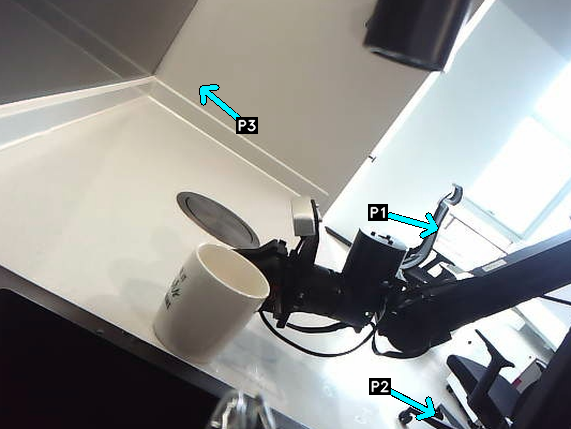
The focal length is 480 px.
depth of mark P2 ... 2.58 metres
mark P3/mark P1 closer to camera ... mark P3
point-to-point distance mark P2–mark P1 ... 1.25 metres
